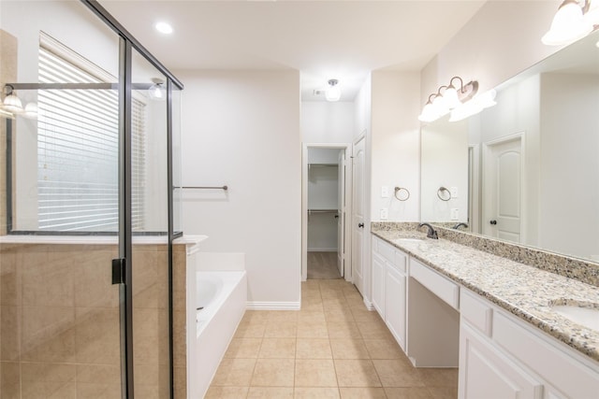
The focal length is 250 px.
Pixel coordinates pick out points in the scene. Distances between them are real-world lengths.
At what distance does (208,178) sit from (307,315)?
187 centimetres

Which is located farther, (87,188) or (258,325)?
(258,325)

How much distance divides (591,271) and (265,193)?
2.41 metres

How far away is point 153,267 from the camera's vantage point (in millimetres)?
1312

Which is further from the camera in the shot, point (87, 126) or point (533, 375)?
point (87, 126)

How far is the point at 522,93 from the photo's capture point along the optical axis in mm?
1513

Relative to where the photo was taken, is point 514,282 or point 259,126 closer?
point 514,282

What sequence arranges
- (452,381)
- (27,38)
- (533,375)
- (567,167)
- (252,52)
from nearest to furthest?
(533,375) < (27,38) < (567,167) < (452,381) < (252,52)

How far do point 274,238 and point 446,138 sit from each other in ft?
6.63

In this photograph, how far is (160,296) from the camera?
1.34 metres

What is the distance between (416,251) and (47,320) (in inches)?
80.7

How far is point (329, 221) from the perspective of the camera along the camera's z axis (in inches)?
226

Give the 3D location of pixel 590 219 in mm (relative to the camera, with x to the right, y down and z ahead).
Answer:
(1353, 92, 1145)

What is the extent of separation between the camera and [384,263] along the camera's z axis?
2.30m

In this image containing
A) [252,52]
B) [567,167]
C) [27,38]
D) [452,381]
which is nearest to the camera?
[27,38]

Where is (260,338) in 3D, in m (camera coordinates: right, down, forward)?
(-0.35, 1.26, 2.22)

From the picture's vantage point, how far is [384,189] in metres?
2.72

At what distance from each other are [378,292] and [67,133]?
8.51 ft

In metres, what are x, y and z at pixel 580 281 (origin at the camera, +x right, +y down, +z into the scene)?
(1.31, 0.38, 1.14)

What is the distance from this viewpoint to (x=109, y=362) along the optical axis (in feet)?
3.72

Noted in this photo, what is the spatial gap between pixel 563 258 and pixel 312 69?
2.54 metres

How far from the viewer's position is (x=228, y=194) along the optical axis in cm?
277

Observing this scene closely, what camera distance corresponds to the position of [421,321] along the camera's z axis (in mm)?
1810
